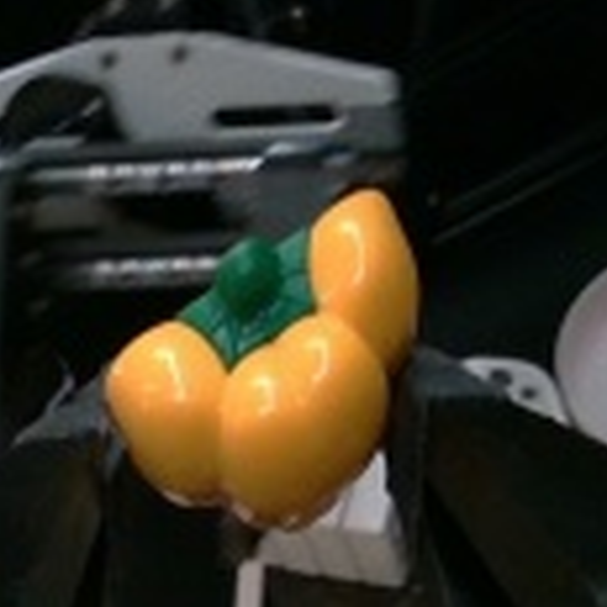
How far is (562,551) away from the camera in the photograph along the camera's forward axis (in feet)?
0.28

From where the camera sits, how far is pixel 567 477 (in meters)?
0.10

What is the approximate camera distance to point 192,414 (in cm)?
11.3

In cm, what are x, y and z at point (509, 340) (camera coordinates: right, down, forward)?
(11.2, 1.5, 47.0)

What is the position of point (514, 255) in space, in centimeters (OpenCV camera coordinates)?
(12.5, -2.1, 51.1)

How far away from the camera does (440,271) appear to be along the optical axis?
52.8cm

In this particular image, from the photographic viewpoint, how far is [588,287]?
0.44 m

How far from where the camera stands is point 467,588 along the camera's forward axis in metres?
0.12

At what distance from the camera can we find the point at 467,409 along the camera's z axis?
4.46 inches

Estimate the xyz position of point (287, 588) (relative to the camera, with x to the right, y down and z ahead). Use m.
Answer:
(-0.008, 0.106, 0.414)

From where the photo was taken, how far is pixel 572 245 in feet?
1.63

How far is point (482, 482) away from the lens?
0.10 meters
